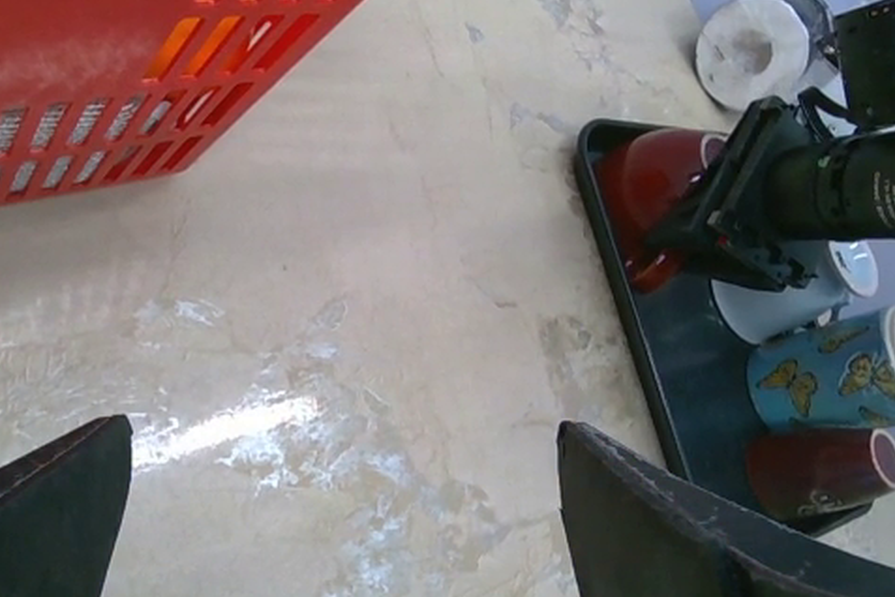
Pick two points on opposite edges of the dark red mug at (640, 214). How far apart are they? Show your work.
Real size ≈ 10.3 cm
Opposite edges: (624, 262), (669, 130)
Size in the image = √((669 − 624)² + (262 − 130)²) = 139 px
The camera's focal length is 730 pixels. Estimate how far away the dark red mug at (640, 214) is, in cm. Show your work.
Distance = focal length × real size / size in the image = 730 × 10.3 / 139 = 54.1 cm
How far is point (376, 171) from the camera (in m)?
0.464
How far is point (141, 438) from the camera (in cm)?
33.9
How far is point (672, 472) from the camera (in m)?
0.505
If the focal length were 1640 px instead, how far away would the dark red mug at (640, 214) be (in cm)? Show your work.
Distance = focal length × real size / size in the image = 1640 × 10.3 / 139 = 121.5 cm
